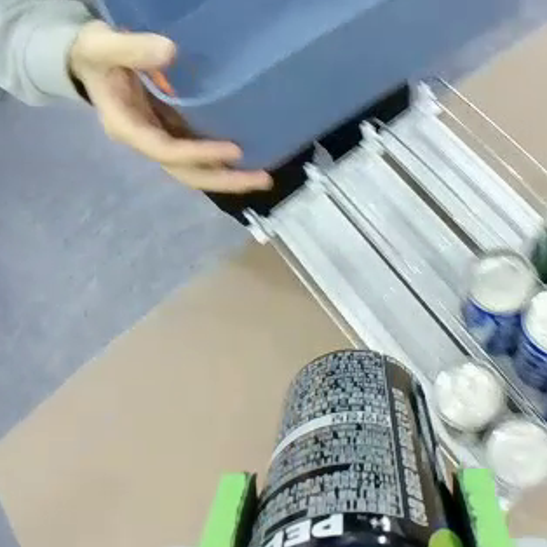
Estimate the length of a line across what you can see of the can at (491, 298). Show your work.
Actual size ≈ 4.2 cm
Edges: (467, 290), (521, 309)
Apparent size = sqrt((521 - 467)^2 + (309 - 290)^2) = 57 px
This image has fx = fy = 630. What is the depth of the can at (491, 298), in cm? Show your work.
Distance = focal length * actual size / apparent size = 630 * 4.2 / 57 = 46.4 cm
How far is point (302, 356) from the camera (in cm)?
60.3
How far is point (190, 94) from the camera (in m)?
0.457
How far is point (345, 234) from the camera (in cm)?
62.9
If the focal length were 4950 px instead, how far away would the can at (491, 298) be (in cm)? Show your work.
Distance = focal length * actual size / apparent size = 4950 * 4.2 / 57 = 364.7 cm
